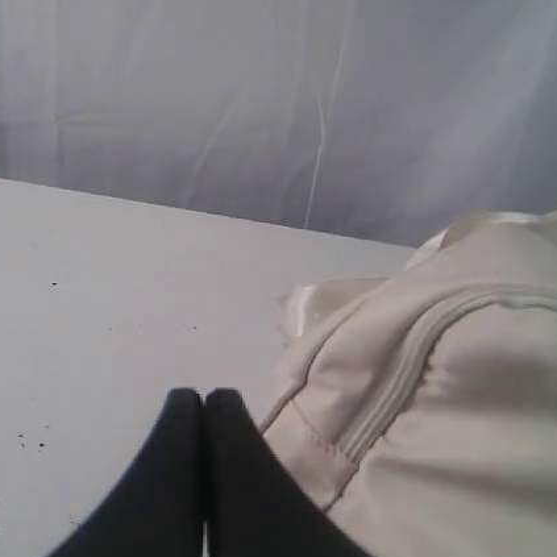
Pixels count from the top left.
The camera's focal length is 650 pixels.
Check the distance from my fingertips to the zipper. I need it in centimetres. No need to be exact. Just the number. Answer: 20
